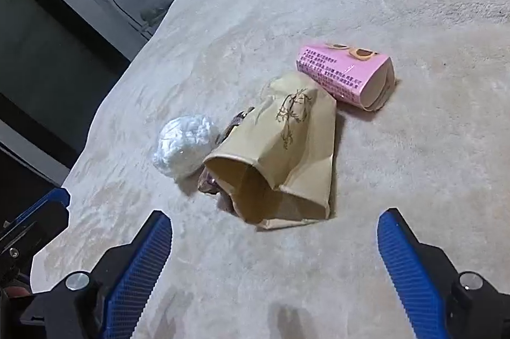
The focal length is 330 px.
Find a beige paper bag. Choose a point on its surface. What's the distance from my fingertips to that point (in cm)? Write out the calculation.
Where the fingertips would meet: at (274, 222), depth ≈ 12.9 cm
Beige paper bag: at (274, 164), depth ≈ 16.9 cm
Ahead = object depth − fingertip depth = 16.9 − 12.9 = 4.0 cm
Right of the fingertips ≈ 0.0 cm
Down from the fingertips ≈ -2.0 cm
Total distance = √(ahead² + right² + down²) = √(4.0² + 0.0² + (-2.0)²) = 4.5 cm
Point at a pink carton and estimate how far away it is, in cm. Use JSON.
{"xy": [357, 76], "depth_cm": 19.2}
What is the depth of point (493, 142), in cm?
14.3
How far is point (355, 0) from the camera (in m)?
0.269
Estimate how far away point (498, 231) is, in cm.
12.1
